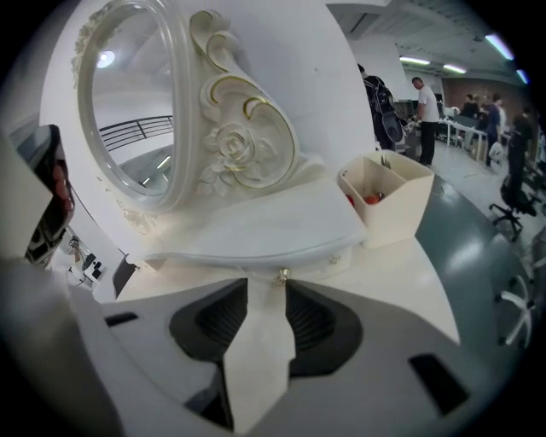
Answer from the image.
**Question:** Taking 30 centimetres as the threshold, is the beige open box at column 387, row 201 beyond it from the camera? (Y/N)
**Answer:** N

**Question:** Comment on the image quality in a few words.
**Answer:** Fisheye distortion, dark corners, slightly soft

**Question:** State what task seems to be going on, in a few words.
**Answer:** Possibly reaching for the vanity's drawer knob

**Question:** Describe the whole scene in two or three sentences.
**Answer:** A gripper with dark ribbed fingers points at a white ornate vanity with an oval mirror, a carved rose decoration and a small gold-coloured knob. A cream divided box holding a few small items, some of them red, sits to the right of the mirror. Behind it is a large room with ceiling lights, tables, office chairs and several people standing.

